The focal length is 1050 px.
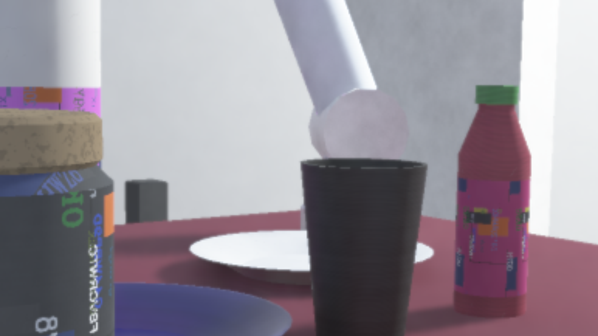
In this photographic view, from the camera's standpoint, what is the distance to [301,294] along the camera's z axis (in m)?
0.796

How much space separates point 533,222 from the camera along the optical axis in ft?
6.315

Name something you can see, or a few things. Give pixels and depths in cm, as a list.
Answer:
- bottle (493,209): 71.9 cm

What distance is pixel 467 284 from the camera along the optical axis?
73.2 centimetres

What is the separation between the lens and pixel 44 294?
0.905 ft

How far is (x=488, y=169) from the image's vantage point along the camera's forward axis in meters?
0.718

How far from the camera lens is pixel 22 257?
271 millimetres
